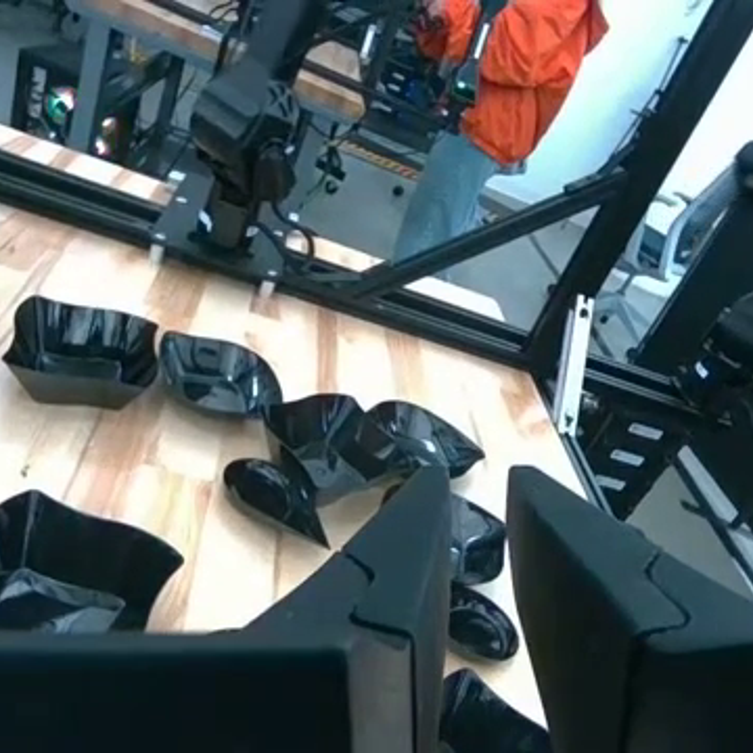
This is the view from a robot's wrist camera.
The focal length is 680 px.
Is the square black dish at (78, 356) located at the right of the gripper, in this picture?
no

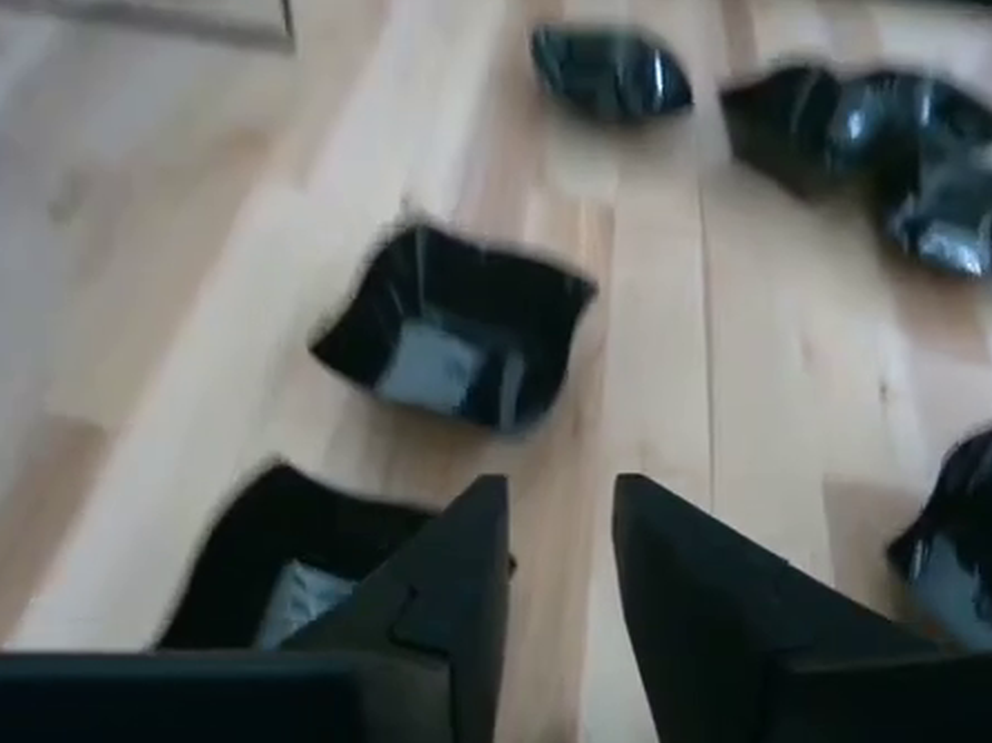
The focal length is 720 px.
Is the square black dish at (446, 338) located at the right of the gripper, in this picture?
no

